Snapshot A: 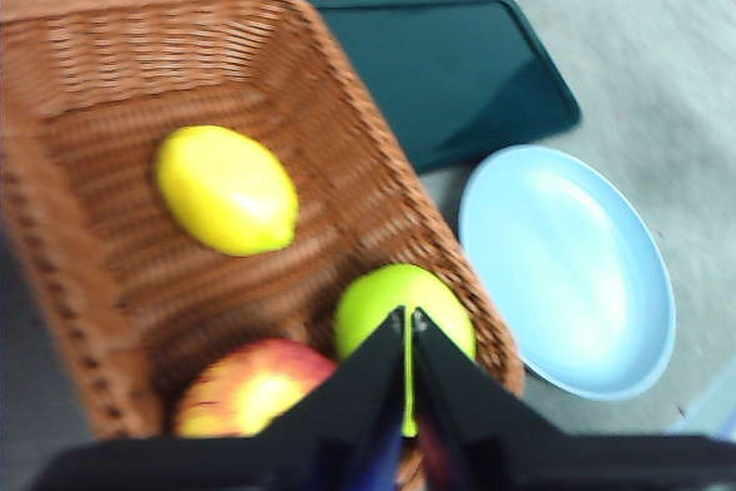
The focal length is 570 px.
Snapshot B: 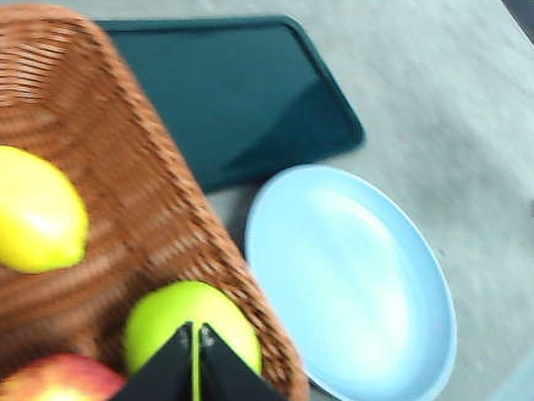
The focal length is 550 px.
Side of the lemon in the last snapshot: left.
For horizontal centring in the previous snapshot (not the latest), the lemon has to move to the right.
